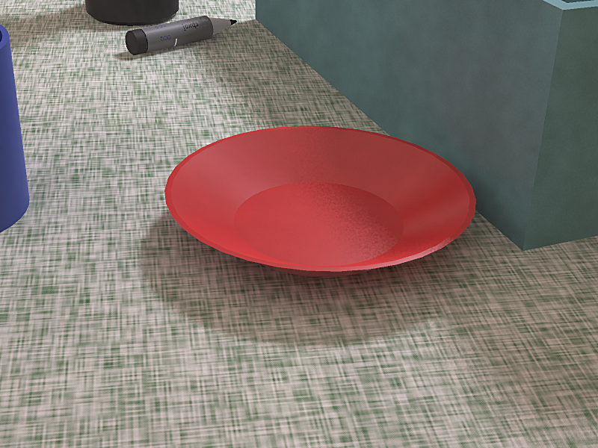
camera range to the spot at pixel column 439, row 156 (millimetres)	509
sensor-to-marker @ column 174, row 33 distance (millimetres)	699
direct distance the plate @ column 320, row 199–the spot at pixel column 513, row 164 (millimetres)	101
